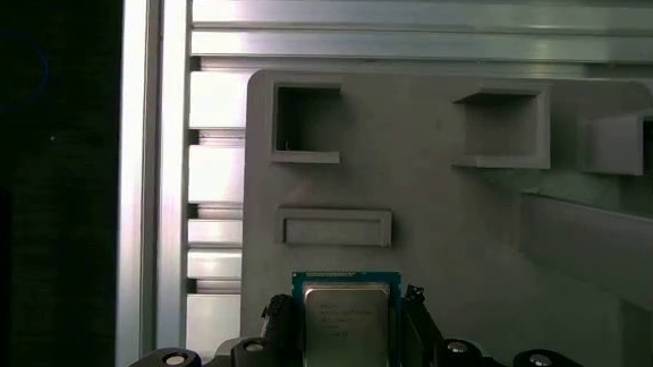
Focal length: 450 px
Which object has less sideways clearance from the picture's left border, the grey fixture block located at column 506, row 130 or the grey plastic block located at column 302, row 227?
the grey plastic block
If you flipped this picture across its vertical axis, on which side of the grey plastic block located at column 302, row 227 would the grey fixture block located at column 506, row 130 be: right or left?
left
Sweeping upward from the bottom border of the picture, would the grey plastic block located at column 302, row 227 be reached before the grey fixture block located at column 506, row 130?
yes
